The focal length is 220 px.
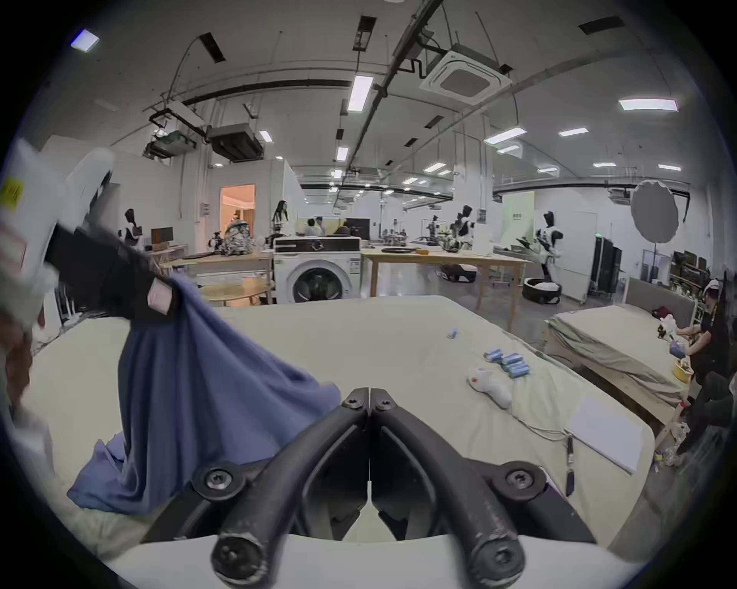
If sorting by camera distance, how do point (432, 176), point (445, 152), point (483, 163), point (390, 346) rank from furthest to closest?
1. point (432, 176)
2. point (445, 152)
3. point (483, 163)
4. point (390, 346)

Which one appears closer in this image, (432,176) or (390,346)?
(390,346)

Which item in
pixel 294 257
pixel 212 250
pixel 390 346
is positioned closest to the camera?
pixel 390 346

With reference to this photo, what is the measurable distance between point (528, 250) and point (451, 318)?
3763 mm

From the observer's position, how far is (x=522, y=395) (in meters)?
0.38

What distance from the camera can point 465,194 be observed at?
18.874 feet

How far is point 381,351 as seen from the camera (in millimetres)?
586

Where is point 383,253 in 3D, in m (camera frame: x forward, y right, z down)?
(1.518, 0.108, -0.290)

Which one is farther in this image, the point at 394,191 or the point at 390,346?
the point at 394,191

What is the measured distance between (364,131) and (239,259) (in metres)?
5.32

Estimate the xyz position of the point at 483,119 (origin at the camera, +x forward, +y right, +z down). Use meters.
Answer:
(4.880, 3.728, -5.665)

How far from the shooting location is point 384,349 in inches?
23.60

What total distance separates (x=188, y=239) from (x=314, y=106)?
216.09 inches

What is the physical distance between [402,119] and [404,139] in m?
1.64

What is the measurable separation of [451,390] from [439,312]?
1.631ft

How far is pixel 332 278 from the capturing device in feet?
5.02

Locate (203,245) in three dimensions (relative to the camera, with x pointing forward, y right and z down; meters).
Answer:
(4.938, -4.657, -1.401)

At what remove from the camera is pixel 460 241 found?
4.08m

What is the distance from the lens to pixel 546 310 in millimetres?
2709

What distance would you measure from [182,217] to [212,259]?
513.3 cm

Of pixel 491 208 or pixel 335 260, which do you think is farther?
pixel 491 208

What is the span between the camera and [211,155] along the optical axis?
14.583 feet

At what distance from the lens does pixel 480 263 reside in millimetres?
1705
